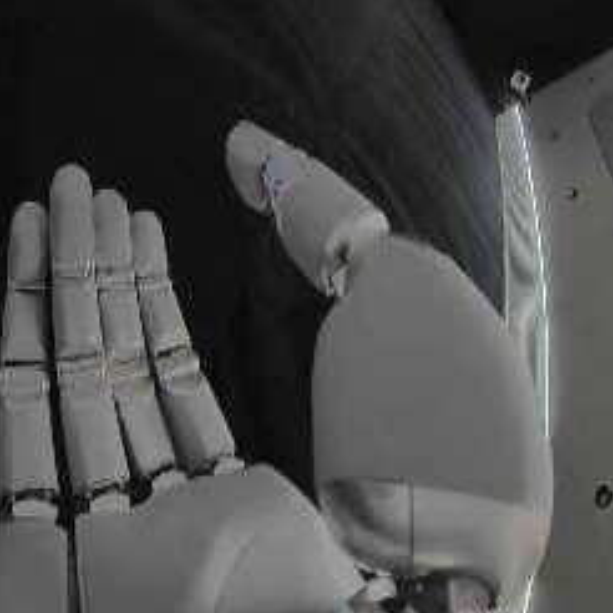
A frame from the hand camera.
What's the range from the camera to the spot at [188, 120]?
=> around 0.637m
Check whether the spot at [220, 242] lies at a greater depth than the spot at [382, 203].
=> no
For the spot at [462, 183] and the spot at [257, 402], whose distance to the camera is larger?
=> the spot at [462, 183]
